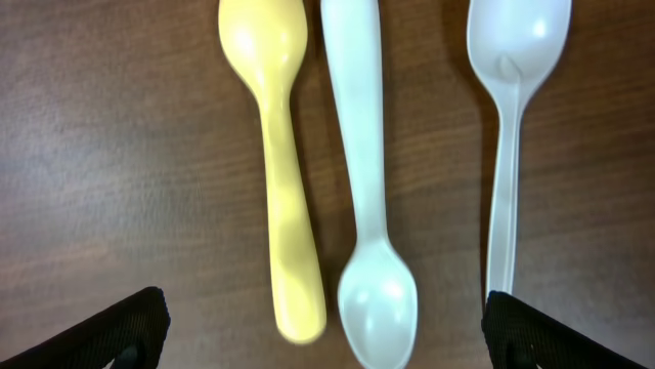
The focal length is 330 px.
Query: what is distance between the pale yellow spoon at 262,25 and the yellow handle at 299,298
A: 11 cm
B: 32 cm
C: 54 cm
D: 19 cm
Result: A
Query: What would the yellow handle measure tip to tip?
A: 19 cm
B: 10 cm
C: 35 cm
Result: B
Query: is the yellow handle over 4 cm wide
A: No
B: Yes
Result: A
